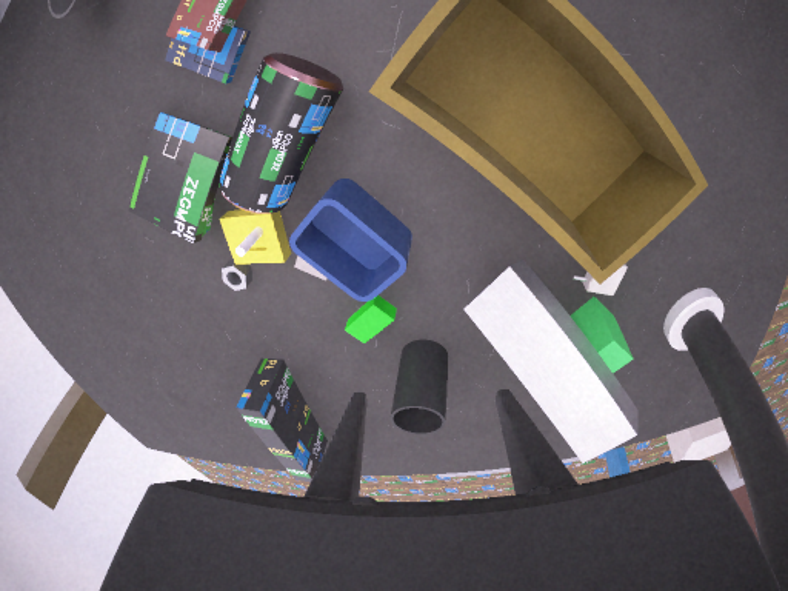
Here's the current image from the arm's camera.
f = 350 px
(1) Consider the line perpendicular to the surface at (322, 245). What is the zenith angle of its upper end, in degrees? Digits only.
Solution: 89
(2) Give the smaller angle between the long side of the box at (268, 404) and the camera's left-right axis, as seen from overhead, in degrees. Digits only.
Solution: 82
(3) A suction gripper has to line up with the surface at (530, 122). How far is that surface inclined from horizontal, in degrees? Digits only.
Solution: 0
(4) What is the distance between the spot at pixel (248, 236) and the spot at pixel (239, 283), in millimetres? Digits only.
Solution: 95
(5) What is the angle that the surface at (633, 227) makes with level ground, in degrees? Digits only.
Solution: 90
